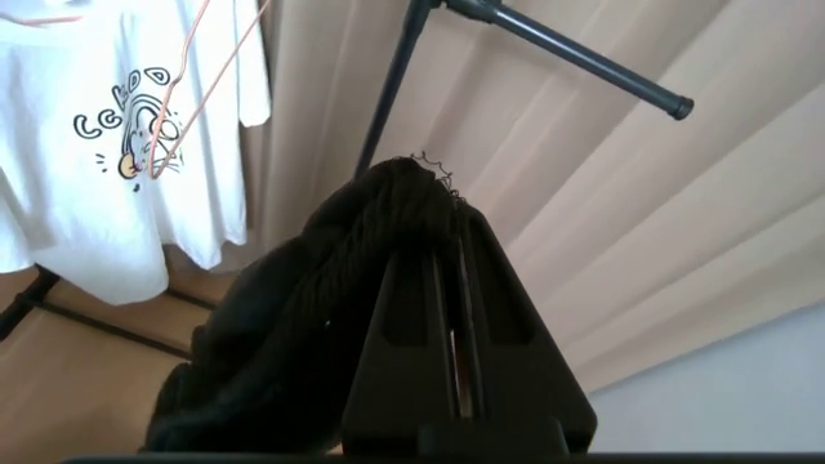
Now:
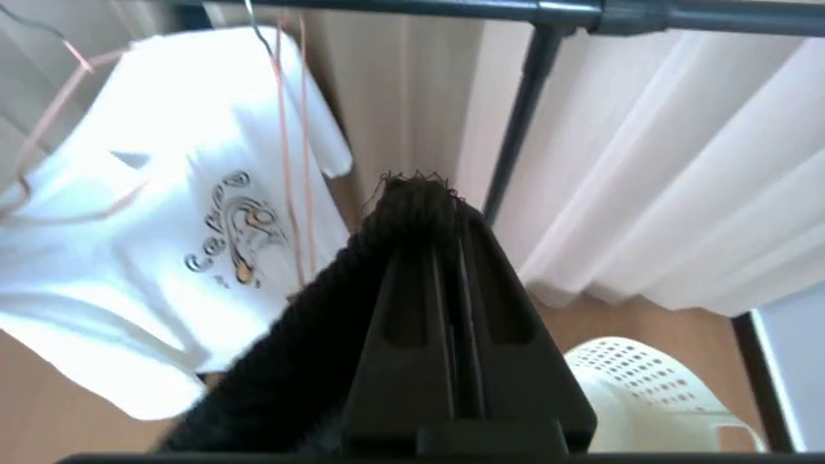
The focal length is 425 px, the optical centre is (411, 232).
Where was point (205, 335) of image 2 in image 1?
[60, 213]
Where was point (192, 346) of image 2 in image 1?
[39, 215]
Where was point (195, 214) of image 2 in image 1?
[106, 79]
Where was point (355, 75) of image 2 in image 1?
[296, 37]
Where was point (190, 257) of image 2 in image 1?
[81, 117]
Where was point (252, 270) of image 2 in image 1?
[137, 170]
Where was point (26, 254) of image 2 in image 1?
out of view
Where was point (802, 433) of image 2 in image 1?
out of view
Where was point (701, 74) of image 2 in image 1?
[553, 139]
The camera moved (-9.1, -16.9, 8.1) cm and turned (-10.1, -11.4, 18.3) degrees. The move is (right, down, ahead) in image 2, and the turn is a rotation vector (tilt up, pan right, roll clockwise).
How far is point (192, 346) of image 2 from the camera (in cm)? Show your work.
In image 1: (39, 215)
Lens distortion: small
Without the rotation = (39, 215) rotated by (10.1, 11.4, -18.3) degrees = (167, 238)
Shift in y = 238 - 346 = -108 px
Pixels from centre = 238 - 232 = 6 px
Depth = (focal length * move down - pixels from centre * move ahead) / shift = (425 * (-16.9) - 6 * 8.1) / (-108) = (-7182.5 - 48.6) / (-108) = -7231.1 / (-108) = 67.0 cm
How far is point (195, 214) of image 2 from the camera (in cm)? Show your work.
In image 1: (106, 79)
Lens distortion: small
Without the rotation = (106, 79) rotated by (10.1, 11.4, -18.3) degrees = (166, 102)
Shift in y = 102 - 214 = -112 px
Pixels from centre = 102 - 232 = -130 px
Depth = (focal length * move down - pixels from centre * move ahead) / shift = (425 * (-16.9) - (-130) * 8.1) / (-112) = (-7182.5 - (-1053)) / (-112) = -6129.5 / (-112) = 54.7 cm
